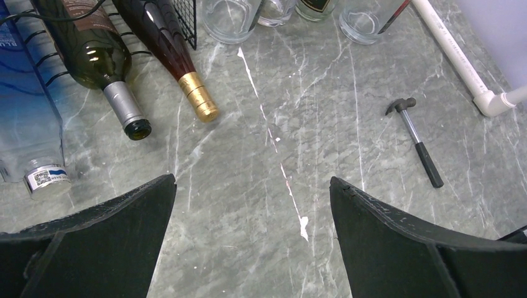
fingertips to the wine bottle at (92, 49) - 28.2 centimetres
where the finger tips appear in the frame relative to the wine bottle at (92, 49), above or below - below
